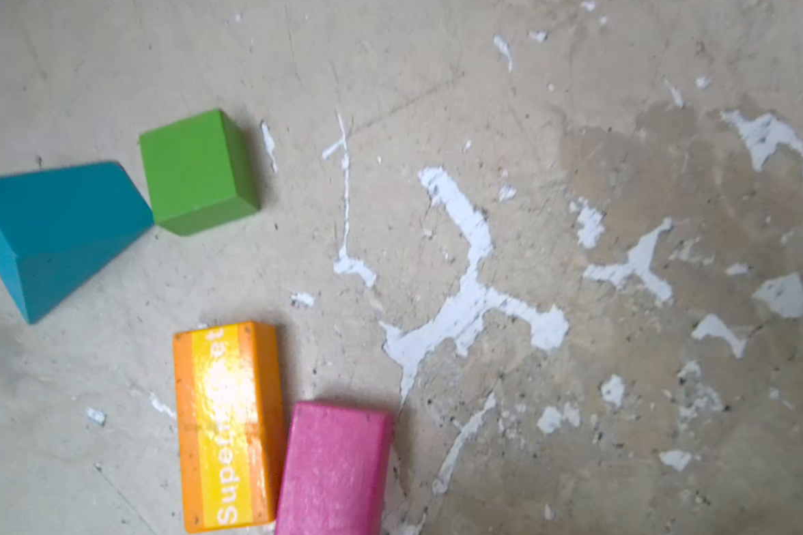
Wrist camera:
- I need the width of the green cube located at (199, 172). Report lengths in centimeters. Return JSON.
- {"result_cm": 3.3}
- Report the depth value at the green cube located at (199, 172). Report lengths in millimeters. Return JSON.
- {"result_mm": 151}
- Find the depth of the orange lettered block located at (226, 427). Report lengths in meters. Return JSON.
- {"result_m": 0.141}
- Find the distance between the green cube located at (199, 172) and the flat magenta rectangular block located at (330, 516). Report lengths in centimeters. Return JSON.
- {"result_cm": 11.1}
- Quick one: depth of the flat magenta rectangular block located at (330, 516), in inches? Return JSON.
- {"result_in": 5.3}
